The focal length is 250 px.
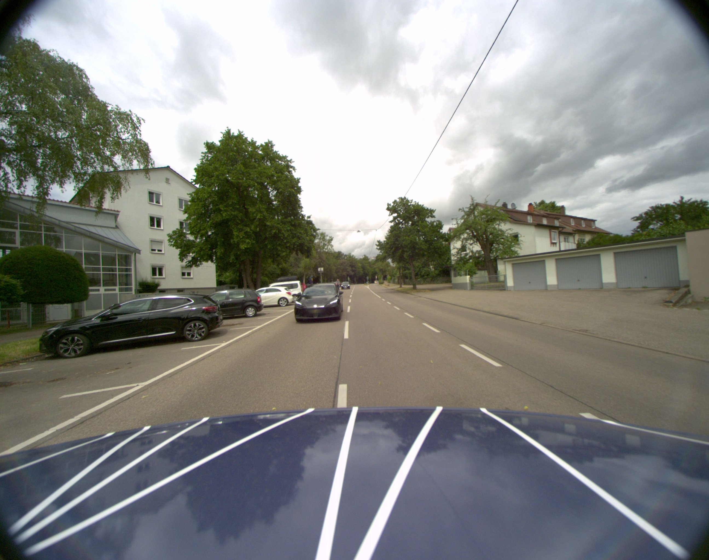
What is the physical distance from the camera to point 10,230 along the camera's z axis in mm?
18290

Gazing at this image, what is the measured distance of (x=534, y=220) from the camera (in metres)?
31.9

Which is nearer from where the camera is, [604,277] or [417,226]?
[604,277]

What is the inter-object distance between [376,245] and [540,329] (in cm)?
2190

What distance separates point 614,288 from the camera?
47.4ft

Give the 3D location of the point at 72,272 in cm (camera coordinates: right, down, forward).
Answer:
(-1446, -53, 1268)

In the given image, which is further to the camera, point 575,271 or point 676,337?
point 575,271

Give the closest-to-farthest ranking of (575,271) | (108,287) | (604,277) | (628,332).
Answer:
1. (628,332)
2. (604,277)
3. (575,271)
4. (108,287)

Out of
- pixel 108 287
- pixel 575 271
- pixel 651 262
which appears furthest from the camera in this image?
pixel 108 287

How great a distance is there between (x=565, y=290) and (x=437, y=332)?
1423 cm

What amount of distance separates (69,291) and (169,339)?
10.8m

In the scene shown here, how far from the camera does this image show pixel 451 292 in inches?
948

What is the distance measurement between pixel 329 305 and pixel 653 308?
1189 cm

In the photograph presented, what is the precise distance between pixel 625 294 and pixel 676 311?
195 inches

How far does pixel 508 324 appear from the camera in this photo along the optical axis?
346 inches

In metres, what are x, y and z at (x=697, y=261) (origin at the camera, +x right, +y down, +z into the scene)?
(14.94, -0.92, 10.90)

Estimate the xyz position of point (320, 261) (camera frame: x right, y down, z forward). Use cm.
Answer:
(-700, -426, 4949)

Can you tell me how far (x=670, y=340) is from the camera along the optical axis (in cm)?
564

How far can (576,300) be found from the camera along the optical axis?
39.8 ft

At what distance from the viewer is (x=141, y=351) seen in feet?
23.3

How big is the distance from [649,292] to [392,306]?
1283 centimetres

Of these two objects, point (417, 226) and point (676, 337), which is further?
point (417, 226)

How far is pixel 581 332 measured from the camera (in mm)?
6891
